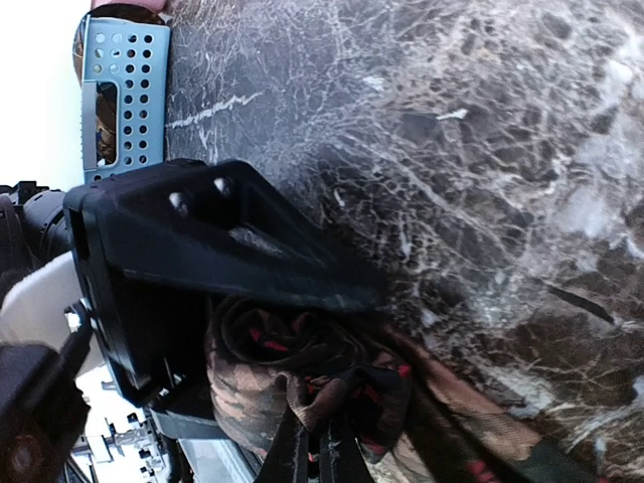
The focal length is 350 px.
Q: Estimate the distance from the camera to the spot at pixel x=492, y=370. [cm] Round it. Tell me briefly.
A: 8 cm from the camera.
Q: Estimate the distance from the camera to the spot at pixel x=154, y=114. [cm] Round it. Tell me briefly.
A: 29 cm from the camera.
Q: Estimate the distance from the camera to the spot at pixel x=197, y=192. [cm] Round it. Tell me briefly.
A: 11 cm from the camera.
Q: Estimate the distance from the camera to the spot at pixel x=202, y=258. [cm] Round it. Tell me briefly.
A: 9 cm from the camera.
